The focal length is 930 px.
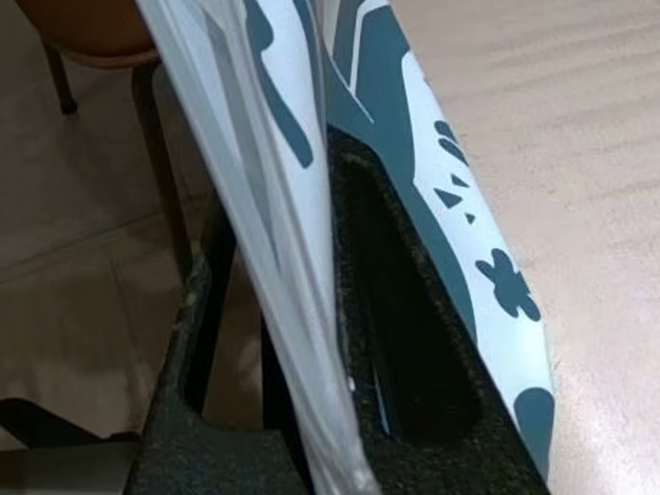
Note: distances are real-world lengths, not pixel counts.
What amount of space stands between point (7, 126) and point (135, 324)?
0.418m

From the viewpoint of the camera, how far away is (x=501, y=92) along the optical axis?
0.336 m

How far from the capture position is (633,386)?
0.927ft

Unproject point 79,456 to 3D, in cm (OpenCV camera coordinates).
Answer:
(-22.7, 18.8, 82.8)

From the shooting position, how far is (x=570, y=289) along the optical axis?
299mm

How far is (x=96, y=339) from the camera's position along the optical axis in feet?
3.882

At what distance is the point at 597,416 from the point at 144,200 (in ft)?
3.485

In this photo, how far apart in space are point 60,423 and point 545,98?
0.665 meters

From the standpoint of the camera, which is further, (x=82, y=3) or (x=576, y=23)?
(x=82, y=3)

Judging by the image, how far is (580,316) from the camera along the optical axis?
0.294m

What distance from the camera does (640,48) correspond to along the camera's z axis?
34.1 cm

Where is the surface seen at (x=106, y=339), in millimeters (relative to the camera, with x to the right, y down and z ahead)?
(-290, 118, 1182)

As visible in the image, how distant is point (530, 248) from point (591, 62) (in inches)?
3.16

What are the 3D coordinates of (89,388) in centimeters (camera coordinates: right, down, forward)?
(-30.4, 17.6, 115.2)

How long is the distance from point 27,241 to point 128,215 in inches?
5.82

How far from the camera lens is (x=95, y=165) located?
4.314ft

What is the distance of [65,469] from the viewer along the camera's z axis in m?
0.822

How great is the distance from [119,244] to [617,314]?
40.44 inches

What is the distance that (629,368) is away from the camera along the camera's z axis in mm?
285
